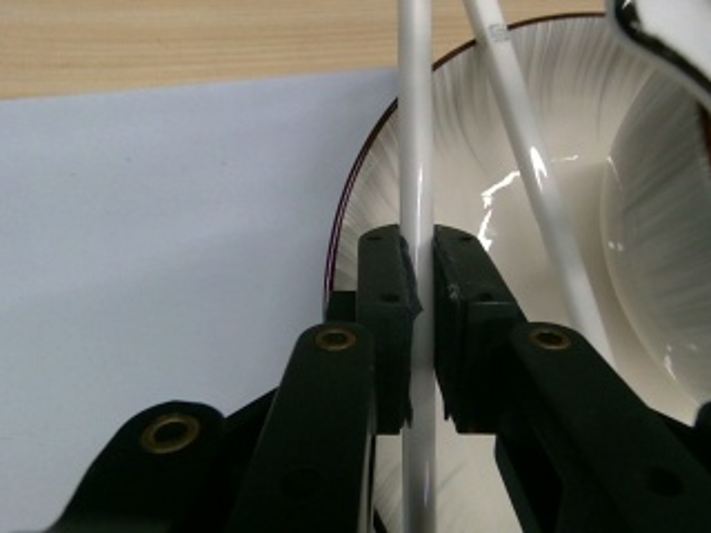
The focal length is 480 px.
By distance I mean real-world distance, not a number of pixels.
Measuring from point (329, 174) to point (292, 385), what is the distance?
0.09 metres

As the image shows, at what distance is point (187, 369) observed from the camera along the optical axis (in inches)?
4.84

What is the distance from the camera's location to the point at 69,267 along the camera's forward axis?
126 millimetres

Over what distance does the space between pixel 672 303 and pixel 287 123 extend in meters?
0.11

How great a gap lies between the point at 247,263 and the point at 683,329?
103 mm

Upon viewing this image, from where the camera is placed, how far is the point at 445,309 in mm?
85

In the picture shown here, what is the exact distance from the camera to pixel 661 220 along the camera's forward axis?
86mm

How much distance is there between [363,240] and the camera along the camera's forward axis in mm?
102

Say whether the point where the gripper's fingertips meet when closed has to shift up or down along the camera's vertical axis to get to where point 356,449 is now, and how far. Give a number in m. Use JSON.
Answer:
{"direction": "down", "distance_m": 0.018}

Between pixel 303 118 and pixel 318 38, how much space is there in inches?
2.03

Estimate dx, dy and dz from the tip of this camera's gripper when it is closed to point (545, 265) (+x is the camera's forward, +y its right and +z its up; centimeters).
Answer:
(2.5, 3.9, 0.2)

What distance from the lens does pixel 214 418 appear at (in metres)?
0.06

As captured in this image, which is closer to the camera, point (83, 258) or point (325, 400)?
point (325, 400)

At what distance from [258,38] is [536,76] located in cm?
10.0

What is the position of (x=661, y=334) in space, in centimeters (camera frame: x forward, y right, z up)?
(9.5, 6.3, -1.4)

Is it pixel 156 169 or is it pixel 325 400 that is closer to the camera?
pixel 325 400

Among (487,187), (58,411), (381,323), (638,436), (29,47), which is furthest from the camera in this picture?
(29,47)

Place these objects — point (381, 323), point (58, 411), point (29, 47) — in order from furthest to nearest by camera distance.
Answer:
point (29, 47)
point (58, 411)
point (381, 323)

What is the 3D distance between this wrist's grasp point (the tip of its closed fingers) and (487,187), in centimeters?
4.2

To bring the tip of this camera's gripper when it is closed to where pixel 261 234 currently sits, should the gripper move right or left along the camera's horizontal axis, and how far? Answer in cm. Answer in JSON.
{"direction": "left", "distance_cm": 4.2}

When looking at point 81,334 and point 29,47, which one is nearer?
point 81,334

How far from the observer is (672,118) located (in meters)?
0.08

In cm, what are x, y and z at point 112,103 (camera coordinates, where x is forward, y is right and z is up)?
(14.2, -7.0, 4.7)

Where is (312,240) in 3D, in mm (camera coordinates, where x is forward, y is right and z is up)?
(137, -12, 7)

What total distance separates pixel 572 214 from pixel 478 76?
4.9 cm

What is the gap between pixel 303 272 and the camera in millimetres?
134

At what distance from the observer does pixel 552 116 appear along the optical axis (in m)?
0.14
